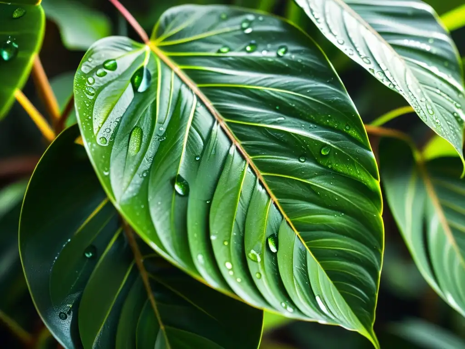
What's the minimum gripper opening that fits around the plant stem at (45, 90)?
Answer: 0.006 m
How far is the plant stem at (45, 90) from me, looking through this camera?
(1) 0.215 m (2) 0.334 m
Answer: 1
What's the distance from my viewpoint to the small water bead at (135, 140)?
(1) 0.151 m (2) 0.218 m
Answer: 1
